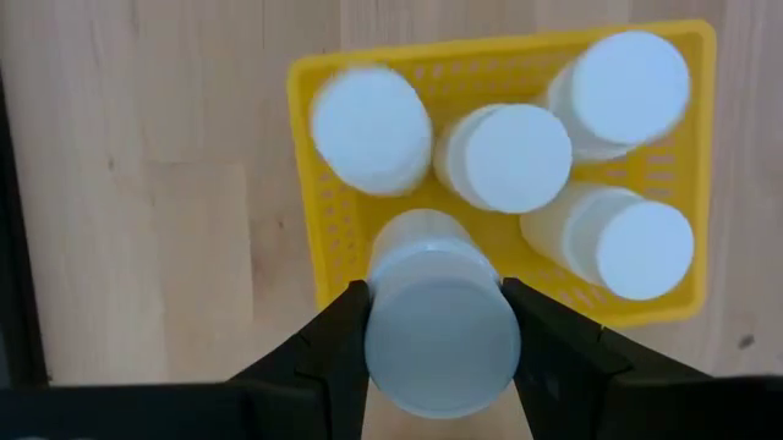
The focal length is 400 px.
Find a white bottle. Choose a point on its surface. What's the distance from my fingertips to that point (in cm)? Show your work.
Where the fingertips would meet: pixel (431, 293), depth ~ 11.0 cm
White bottle: pixel (618, 93), depth ~ 12.8 cm
Forward = object depth - fingertip depth = 12.8 - 11.0 = 1.8 cm
Right of the fingertips ~ 6.3 cm
Down from the fingertips ~ -6.2 cm
Straight-line distance = sqrt(forward**2 + right**2 + down**2) = sqrt(1.8**2 + 6.3**2 + (-6.2)**2) = 9.0 cm
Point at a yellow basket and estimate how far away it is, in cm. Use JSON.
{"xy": [355, 213], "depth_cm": 18.6}
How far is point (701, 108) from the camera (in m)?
0.139
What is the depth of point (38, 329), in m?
0.207
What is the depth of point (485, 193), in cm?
13.2
